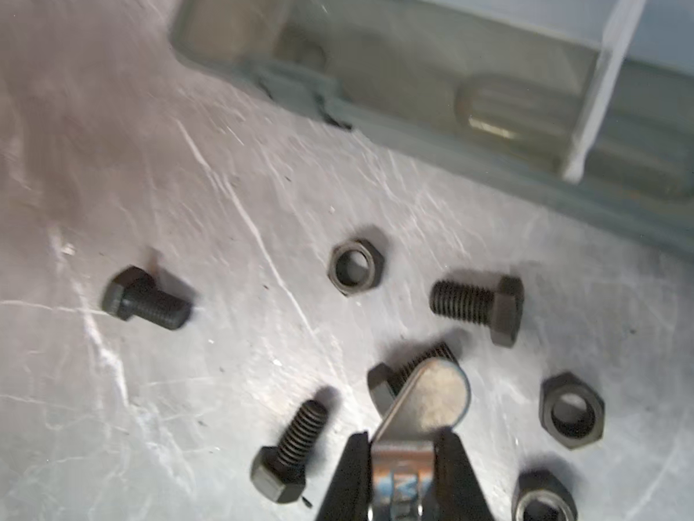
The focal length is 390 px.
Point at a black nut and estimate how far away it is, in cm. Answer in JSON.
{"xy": [570, 402], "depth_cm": 14.8}
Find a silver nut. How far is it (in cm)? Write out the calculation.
Location: (542, 513)
Edge pixels: (512, 511), (576, 511)
Apparent size = 576 - 512 = 64 px
True size ≈ 2.2 cm
Depth = focal length · true size / apparent size = 390 · 2.2 / 64 = 13.4 cm
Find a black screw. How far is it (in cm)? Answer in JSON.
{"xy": [133, 295], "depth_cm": 17.8}
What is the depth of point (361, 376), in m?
0.169
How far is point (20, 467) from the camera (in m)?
0.210
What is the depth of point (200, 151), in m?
0.195
